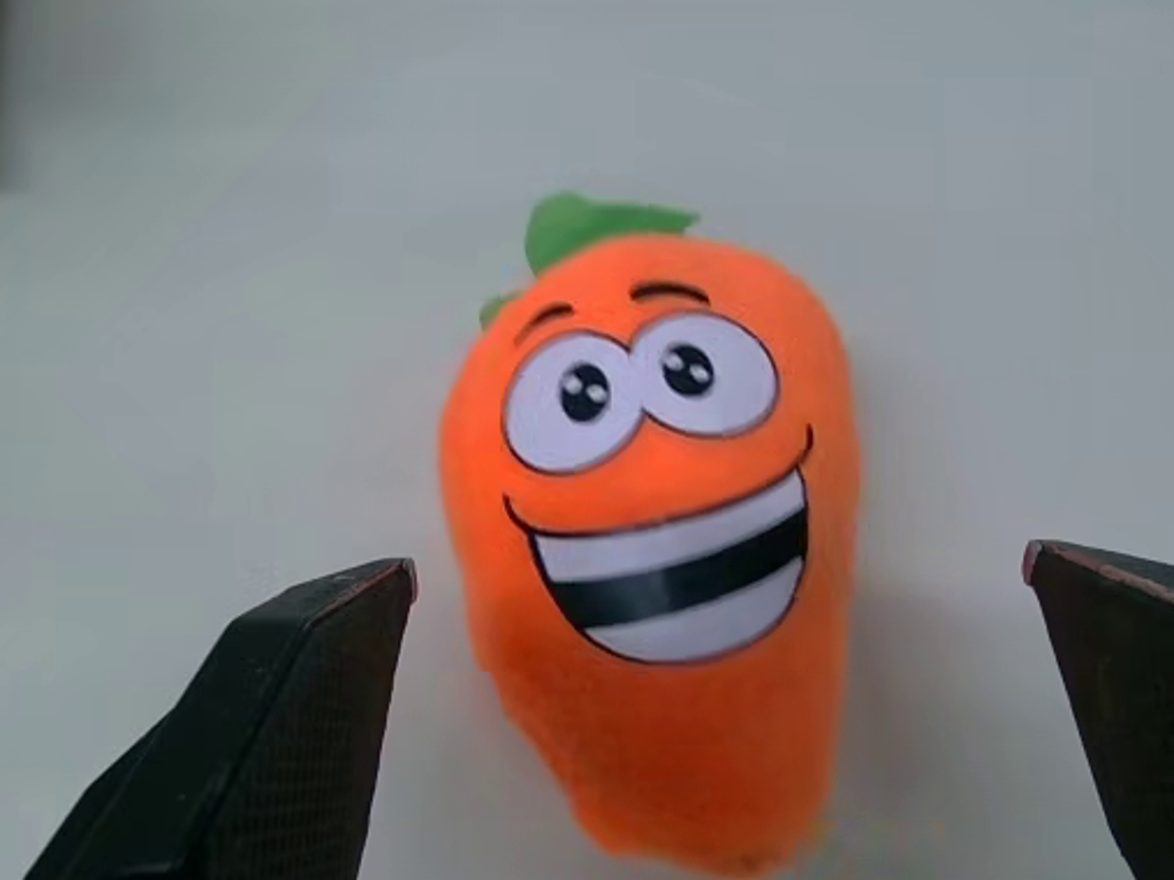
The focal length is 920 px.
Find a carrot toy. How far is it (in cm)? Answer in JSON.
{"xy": [651, 441], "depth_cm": 12.2}
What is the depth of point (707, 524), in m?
0.119
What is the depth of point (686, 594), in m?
0.118
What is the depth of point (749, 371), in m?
0.128
